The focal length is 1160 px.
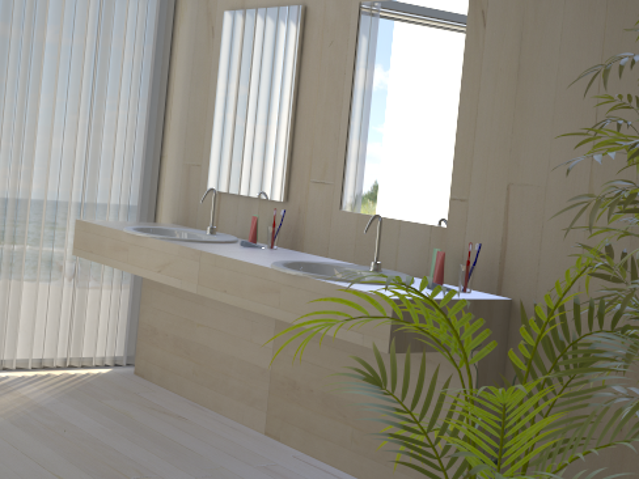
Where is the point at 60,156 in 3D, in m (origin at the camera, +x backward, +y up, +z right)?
(-5.60, 0.40, -1.26)

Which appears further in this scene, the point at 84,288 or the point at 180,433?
the point at 84,288

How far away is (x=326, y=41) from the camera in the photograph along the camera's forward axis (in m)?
4.92

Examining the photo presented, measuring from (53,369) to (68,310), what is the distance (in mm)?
327

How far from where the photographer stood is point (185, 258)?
4.76 m

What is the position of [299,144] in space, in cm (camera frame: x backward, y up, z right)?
(-505, 42, -9)

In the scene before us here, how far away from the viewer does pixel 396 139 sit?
14.9 feet

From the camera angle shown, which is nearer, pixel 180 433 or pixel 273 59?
pixel 180 433

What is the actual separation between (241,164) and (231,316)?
0.71 m

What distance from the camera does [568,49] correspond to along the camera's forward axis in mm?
3830

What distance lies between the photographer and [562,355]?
8.14ft

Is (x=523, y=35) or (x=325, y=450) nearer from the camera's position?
(x=523, y=35)

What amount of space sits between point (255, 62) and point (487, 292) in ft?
5.91

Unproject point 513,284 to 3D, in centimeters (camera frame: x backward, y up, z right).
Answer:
(-400, -15, 67)

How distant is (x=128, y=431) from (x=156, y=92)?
1.89 meters

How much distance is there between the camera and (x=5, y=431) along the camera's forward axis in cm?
460

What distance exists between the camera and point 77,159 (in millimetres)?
5698

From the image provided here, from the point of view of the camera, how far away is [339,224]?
15.7 feet

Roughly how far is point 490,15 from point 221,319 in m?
1.94

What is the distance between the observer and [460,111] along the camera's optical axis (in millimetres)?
4240

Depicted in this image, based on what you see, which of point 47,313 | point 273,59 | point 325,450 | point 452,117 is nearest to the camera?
point 452,117

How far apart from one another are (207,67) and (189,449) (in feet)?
6.58

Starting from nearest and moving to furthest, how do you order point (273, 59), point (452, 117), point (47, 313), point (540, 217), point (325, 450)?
1. point (540, 217)
2. point (452, 117)
3. point (325, 450)
4. point (273, 59)
5. point (47, 313)
